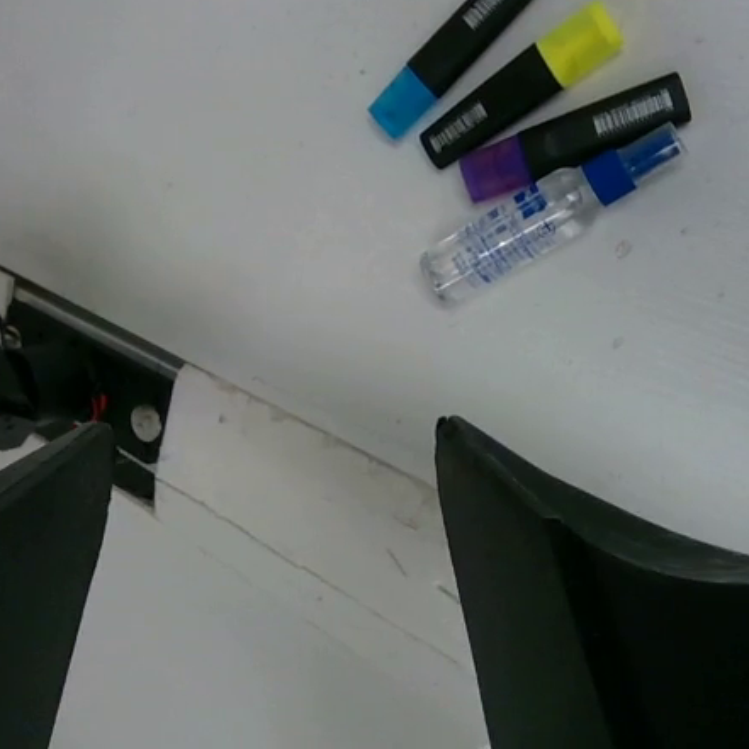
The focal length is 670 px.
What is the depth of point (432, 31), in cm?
36.3
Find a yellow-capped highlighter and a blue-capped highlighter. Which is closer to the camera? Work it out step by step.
Yellow-capped highlighter: pixel (586, 39), depth ≈ 30.9 cm
Blue-capped highlighter: pixel (461, 39), depth ≈ 34.2 cm
Compare the depths: 30.9 < 34.2
Answer: yellow-capped highlighter
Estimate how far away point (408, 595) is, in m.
0.410
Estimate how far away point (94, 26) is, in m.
0.504
